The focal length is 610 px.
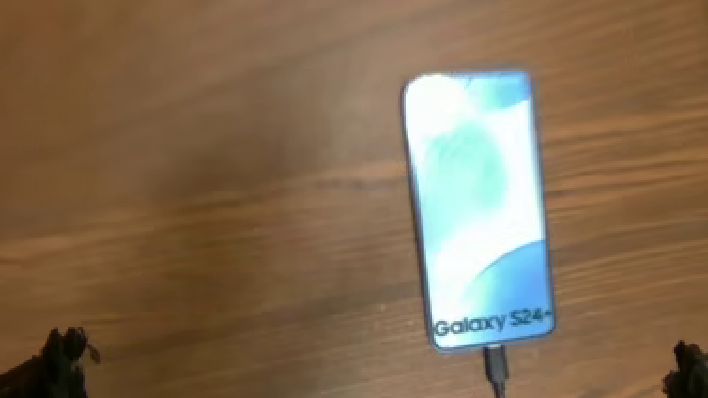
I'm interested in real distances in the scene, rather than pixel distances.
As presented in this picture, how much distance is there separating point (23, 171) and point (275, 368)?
178mm

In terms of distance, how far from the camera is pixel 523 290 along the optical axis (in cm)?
35.8

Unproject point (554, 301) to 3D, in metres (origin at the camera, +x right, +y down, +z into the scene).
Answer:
(0.120, 0.061, 0.362)

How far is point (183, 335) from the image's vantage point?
35.4 centimetres

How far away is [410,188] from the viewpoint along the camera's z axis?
355mm

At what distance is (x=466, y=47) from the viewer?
1.161 feet

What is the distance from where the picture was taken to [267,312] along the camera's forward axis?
356mm

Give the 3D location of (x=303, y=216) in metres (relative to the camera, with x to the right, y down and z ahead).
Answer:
(-0.029, 0.010, 0.354)

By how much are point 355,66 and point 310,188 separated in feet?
0.25

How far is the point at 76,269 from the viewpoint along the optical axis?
348mm

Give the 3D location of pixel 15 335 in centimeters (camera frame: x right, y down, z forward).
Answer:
(-18.6, 7.5, 34.8)

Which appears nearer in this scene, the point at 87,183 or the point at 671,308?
the point at 87,183

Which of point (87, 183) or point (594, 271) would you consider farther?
point (594, 271)

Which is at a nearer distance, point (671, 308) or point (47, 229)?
point (47, 229)

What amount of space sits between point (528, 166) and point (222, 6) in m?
0.20

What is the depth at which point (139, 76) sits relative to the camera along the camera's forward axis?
1.128 feet

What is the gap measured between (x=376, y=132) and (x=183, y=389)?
183 mm

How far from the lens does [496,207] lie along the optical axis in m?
0.35

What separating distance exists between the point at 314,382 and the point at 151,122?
0.574 feet

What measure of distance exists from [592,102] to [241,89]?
20.9cm

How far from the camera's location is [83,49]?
341mm
